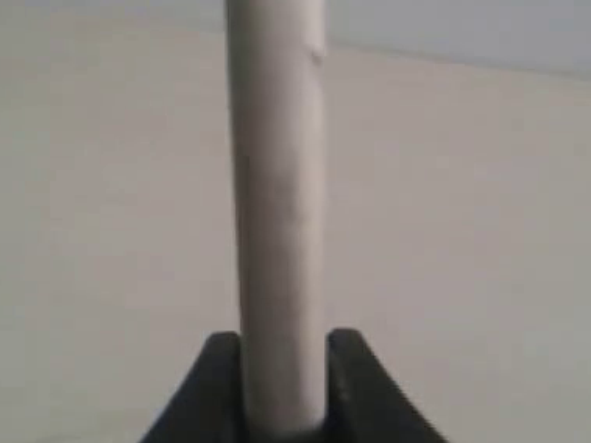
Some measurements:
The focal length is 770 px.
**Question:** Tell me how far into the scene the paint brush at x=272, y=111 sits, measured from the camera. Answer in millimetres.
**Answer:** ~80 millimetres.

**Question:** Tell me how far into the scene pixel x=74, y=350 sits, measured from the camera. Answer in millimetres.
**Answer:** ~339 millimetres.

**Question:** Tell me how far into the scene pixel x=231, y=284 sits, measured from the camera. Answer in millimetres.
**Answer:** ~370 millimetres.

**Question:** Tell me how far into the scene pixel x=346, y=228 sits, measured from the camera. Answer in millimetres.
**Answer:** ~403 millimetres.

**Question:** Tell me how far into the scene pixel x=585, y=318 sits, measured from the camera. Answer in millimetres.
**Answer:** ~362 millimetres.

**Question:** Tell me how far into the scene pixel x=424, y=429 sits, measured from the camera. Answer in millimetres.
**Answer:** ~89 millimetres.

